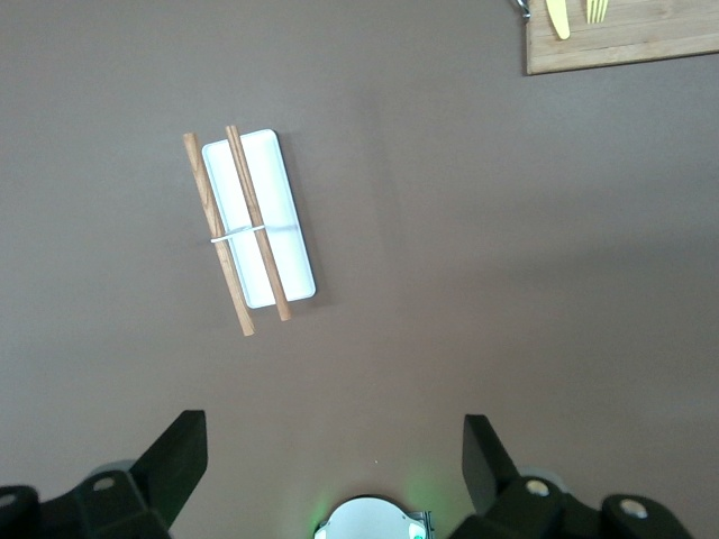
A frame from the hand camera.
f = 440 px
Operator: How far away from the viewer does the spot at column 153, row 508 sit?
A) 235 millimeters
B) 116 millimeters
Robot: B) 116 millimeters
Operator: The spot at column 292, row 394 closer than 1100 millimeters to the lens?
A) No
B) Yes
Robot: B) Yes
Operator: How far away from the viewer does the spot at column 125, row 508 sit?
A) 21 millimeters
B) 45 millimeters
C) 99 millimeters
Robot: C) 99 millimeters
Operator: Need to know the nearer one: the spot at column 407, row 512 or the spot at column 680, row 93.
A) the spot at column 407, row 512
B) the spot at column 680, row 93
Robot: B) the spot at column 680, row 93
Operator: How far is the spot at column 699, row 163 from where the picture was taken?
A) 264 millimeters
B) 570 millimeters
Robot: B) 570 millimeters
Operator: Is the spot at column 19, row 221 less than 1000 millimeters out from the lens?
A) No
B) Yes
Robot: B) Yes
